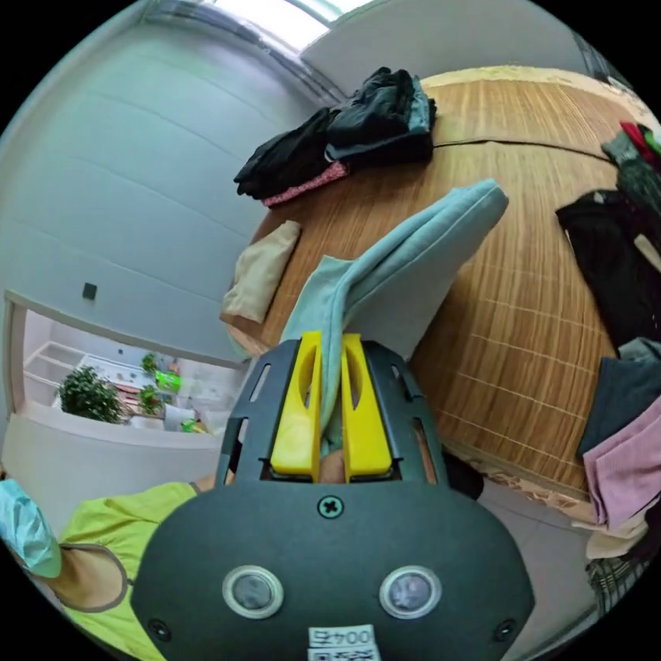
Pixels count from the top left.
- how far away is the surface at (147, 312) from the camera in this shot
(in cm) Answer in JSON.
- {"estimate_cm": 106.5}
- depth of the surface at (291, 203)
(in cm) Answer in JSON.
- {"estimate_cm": 81.6}
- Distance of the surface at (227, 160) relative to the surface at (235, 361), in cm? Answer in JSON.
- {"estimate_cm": 144.1}
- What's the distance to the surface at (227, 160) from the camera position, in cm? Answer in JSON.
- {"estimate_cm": 112.7}
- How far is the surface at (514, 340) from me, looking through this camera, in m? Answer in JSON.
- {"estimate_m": 0.229}
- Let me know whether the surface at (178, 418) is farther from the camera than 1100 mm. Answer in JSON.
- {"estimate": true}
